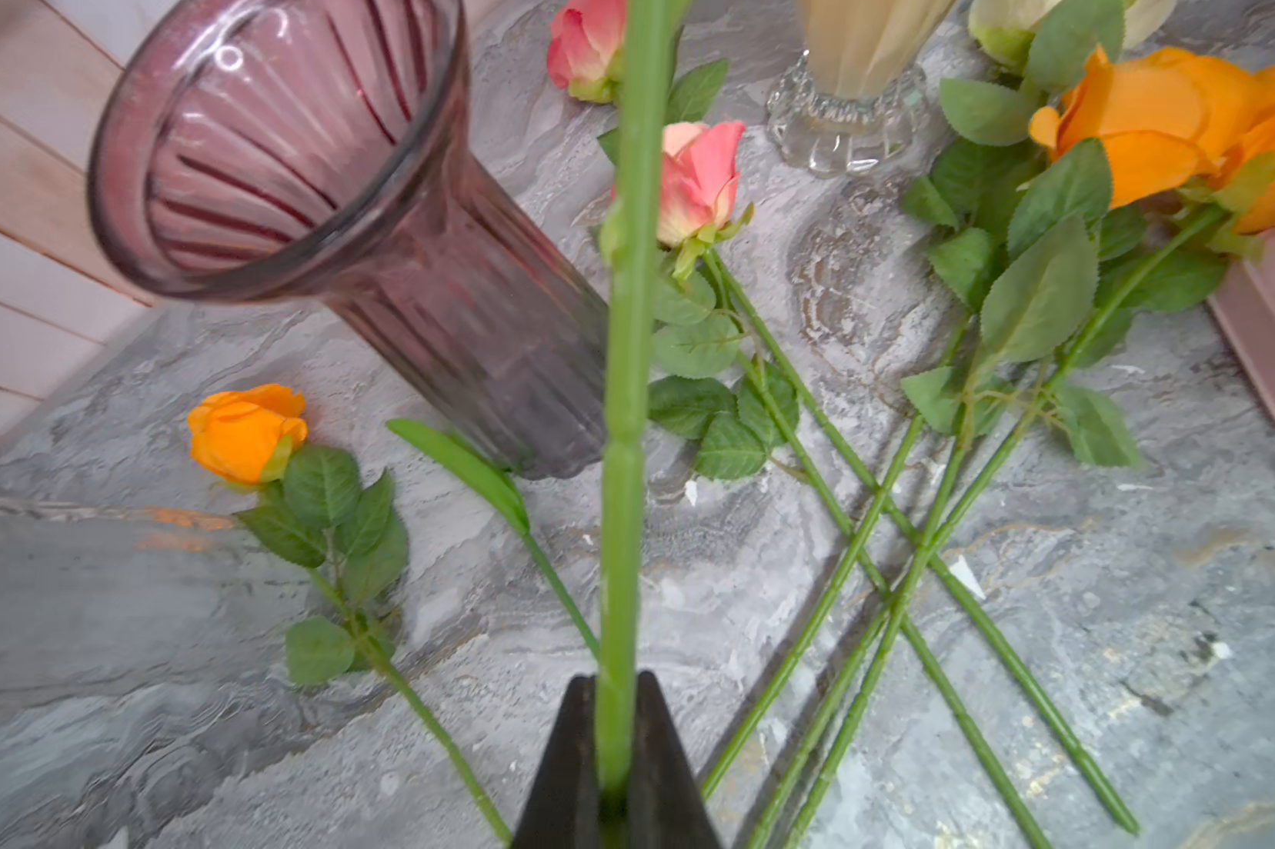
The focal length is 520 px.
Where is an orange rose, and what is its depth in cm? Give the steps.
Pixel: (248, 427)
Edge pixels: (244, 391), (254, 484)
Span in pixels = sqrt((254 - 244)**2 + (484 - 391)**2) = 94 px
Physical span ~ 5.2 cm
Distance from the camera = focal length * physical span / span in pixels = 520 * 5.2 / 94 = 28.8 cm
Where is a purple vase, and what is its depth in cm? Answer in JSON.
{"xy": [288, 174], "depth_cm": 15.2}
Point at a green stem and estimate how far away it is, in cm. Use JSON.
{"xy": [535, 549], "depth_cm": 28.7}
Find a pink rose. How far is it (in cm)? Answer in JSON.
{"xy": [586, 52], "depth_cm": 32.5}
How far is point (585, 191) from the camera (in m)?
0.35
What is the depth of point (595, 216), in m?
0.34
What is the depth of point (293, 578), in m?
0.29
